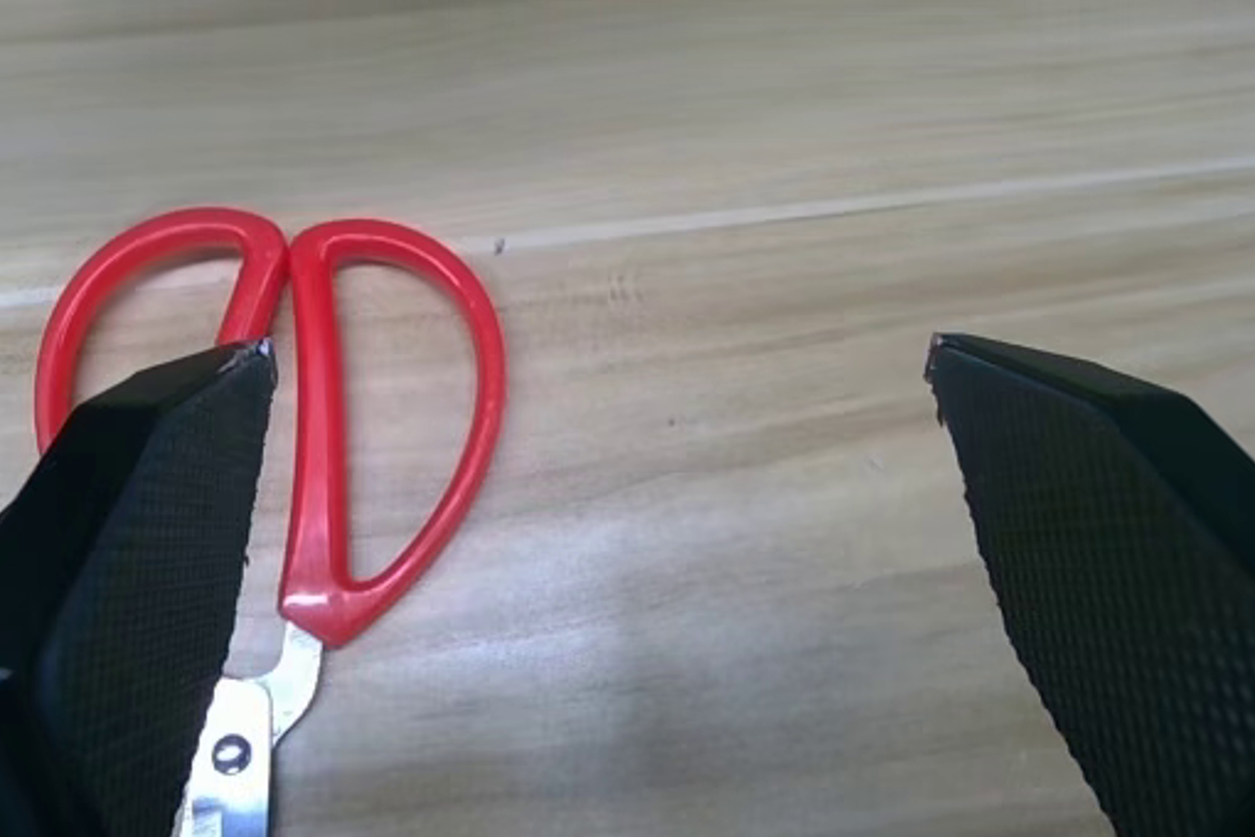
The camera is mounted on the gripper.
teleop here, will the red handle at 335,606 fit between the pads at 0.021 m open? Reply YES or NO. NO
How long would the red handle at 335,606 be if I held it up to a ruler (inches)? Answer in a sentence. The true length of the red handle at 335,606, not its pixel size, is 3.1 in.
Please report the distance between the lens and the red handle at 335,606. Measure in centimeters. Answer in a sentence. From the viewpoint of this photo, the red handle at 335,606 is 18.0 cm away.
